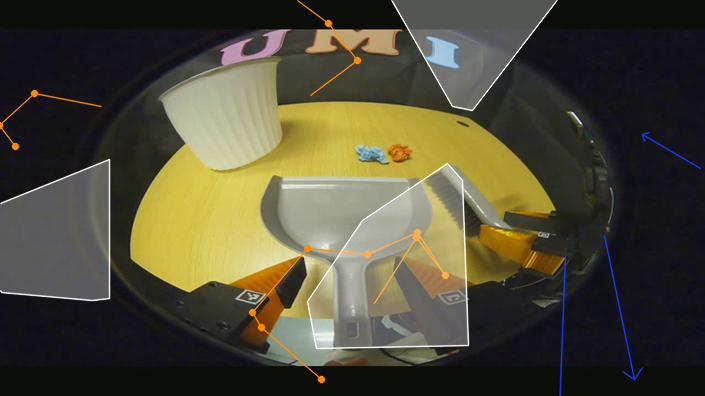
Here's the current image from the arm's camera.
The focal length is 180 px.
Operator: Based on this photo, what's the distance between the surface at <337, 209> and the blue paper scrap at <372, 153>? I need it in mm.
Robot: 175mm
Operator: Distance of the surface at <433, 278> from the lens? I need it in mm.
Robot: 100mm
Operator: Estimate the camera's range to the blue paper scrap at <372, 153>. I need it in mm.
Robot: 359mm
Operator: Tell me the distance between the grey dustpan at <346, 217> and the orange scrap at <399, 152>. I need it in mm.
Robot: 227mm
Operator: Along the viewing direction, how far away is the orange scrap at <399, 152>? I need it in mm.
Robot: 373mm
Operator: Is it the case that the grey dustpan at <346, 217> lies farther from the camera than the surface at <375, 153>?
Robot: No
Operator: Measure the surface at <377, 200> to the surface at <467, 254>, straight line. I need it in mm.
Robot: 184mm
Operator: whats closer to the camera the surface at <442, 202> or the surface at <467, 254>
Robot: The surface at <467, 254>
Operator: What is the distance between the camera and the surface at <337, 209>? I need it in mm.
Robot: 258mm
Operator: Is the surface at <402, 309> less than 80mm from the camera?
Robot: No
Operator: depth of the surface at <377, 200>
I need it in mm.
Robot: 271mm
